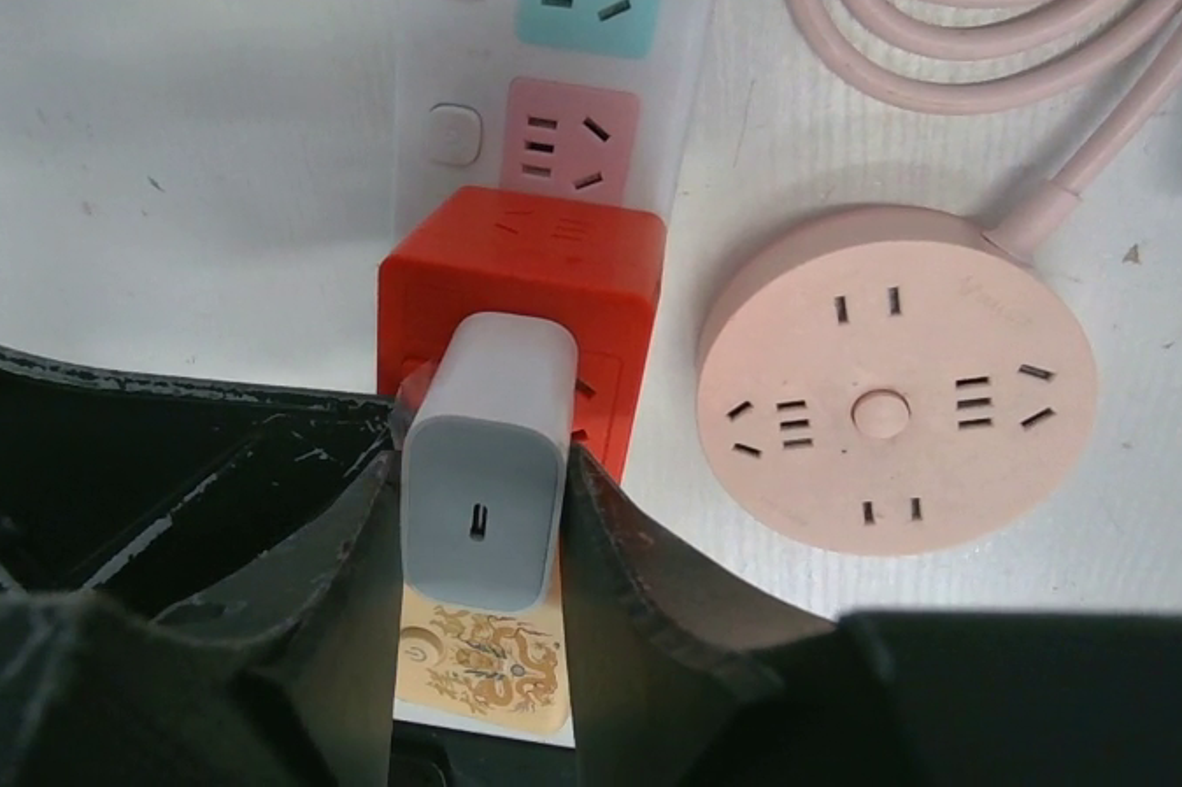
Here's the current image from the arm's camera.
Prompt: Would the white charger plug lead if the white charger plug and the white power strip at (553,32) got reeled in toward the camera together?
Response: Yes

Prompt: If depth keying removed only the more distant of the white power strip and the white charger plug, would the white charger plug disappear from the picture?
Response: No

